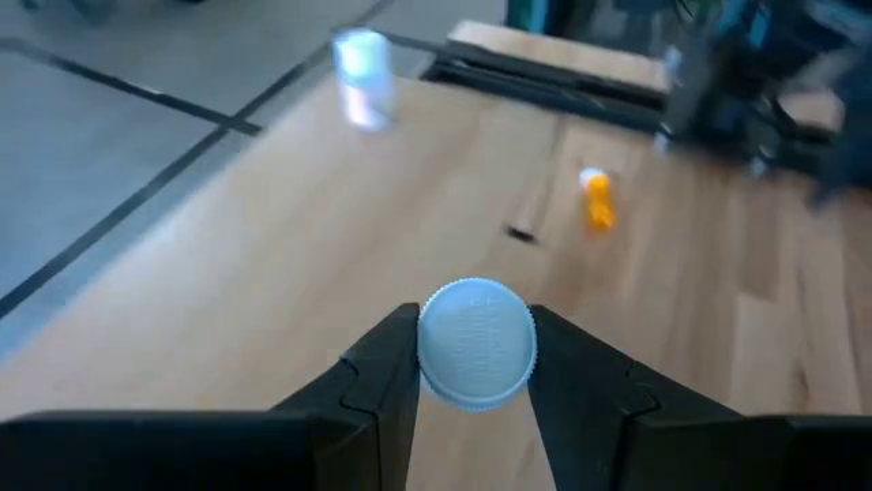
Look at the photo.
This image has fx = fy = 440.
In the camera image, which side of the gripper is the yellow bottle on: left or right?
right
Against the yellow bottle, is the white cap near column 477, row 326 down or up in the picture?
down
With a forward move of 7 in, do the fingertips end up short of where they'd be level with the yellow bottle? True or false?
true
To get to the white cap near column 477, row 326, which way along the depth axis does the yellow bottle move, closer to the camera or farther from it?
closer
